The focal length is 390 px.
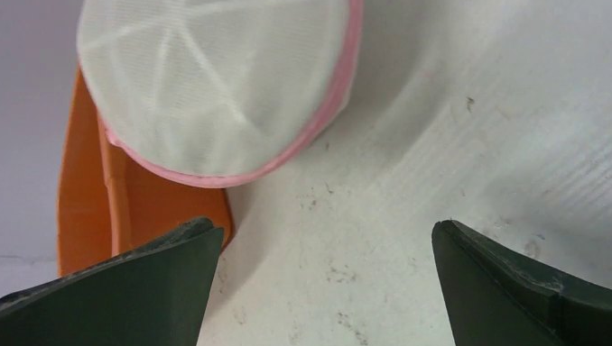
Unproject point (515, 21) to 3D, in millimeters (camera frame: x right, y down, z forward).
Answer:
(90, -65, 161)

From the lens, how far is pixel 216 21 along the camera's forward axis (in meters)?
0.17

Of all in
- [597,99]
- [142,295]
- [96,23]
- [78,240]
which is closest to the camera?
[142,295]

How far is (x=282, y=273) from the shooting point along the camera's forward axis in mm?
305

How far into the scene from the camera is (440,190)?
0.19m

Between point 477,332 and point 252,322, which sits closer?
point 477,332

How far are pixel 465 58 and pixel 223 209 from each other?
26.0 cm

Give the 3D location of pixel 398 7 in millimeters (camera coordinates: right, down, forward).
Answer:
(52, -92, 215)

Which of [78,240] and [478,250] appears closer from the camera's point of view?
[478,250]

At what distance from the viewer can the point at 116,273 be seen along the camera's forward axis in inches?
3.61

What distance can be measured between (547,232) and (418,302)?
7.7 cm

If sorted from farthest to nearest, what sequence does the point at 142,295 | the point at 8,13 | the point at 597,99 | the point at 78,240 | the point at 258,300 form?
1. the point at 78,240
2. the point at 8,13
3. the point at 258,300
4. the point at 597,99
5. the point at 142,295

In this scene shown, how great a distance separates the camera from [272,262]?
0.32 meters

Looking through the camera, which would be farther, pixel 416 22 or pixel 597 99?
pixel 416 22

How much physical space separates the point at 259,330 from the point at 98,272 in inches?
10.43

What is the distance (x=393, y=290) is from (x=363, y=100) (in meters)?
0.11

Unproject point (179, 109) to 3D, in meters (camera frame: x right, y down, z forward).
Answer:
(-0.060, -0.030, 0.190)

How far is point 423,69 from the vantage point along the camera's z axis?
200 millimetres

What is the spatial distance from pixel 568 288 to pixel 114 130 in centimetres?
22.2

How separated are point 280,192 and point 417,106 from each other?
14.3 centimetres

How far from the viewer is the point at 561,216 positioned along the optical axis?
144 millimetres

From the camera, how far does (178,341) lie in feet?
0.38

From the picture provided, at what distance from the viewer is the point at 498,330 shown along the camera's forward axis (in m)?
0.09
